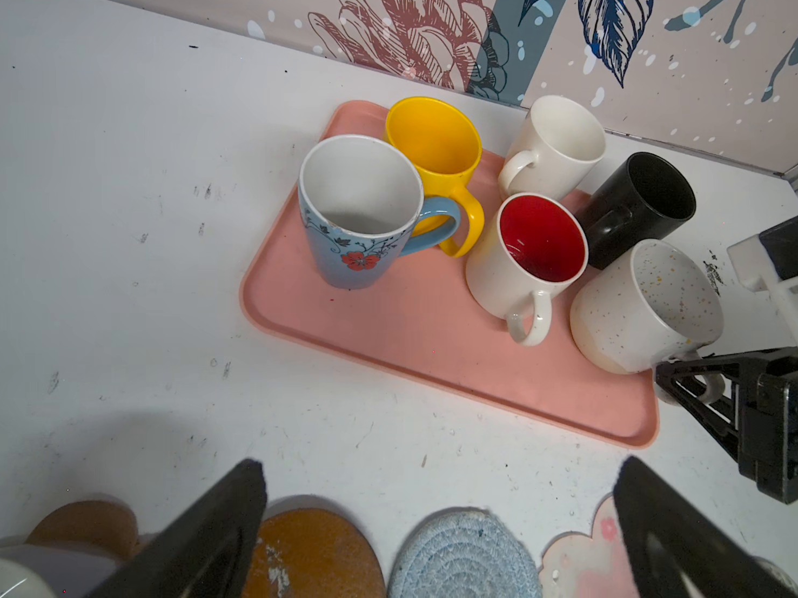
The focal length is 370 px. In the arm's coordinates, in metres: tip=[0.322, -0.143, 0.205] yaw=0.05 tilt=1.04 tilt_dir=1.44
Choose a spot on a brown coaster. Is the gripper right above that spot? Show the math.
Brown coaster: at (315, 556)
Spot straight below the gripper: (353, 493)
Offset right in the picture ≈ -0.021 m
Offset up in the picture ≈ -0.031 m
Picture right, in the arm's axes = (cos(yaw), sin(yaw)) = (cos(0.05), sin(0.05)) = (0.999, 0.050)
Picture up, in the arm's axes = (-sin(yaw), cos(yaw)) = (-0.050, 0.999)
Move = offset right × picture right + offset up × picture up = -0.021 × (0.999, 0.050) + (-0.031) × (-0.050, 0.999) = (-0.019, -0.032) m
Goal = tip + move = (0.322, -0.143) + (-0.019, -0.032) = (0.303, -0.175) m
Length of the move = √((-0.019)² + (-0.032)²) = 0.037 m
Lined up (within 0.02 m)? 0.037 ≥ 0.02, so no
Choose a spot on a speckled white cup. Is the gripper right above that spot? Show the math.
Speckled white cup: at (646, 313)
Spot straight below the gripper: (353, 493)
Offset right in the picture ≈ 0.203 m
Offset up in the picture ≈ 0.112 m
Picture right, in the arm's axes = (cos(yaw), sin(yaw)) = (cos(0.05), sin(0.05)) = (0.999, 0.050)
Picture up, in the arm's axes = (-sin(yaw), cos(yaw)) = (-0.050, 0.999)
Move = offset right × picture right + offset up × picture up = 0.203 × (0.999, 0.050) + 0.112 × (-0.050, 0.999) = (0.197, 0.122) m
Goal = tip + move = (0.322, -0.143) + (0.197, 0.122) = (0.519, -0.021) m
Length of the move = √(0.197² + 0.122²) = 0.232 m
Lined up (within 0.02 m)? 0.232 ≥ 0.02, so no
